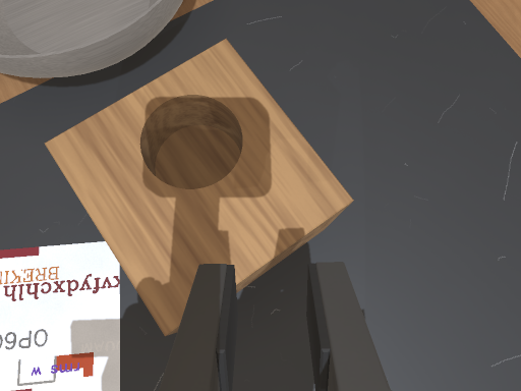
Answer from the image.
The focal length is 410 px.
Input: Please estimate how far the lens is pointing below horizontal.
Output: 74°
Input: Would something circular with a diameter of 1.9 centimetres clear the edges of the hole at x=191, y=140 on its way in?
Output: yep
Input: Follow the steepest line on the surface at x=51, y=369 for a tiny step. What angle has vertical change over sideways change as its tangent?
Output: 0°
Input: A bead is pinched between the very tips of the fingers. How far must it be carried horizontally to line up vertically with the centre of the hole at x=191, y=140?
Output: 6.8 centimetres
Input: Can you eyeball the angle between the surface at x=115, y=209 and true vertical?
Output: 90°
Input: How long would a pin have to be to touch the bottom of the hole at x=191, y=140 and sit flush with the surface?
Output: 2.9 centimetres
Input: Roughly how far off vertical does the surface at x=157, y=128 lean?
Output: 0°
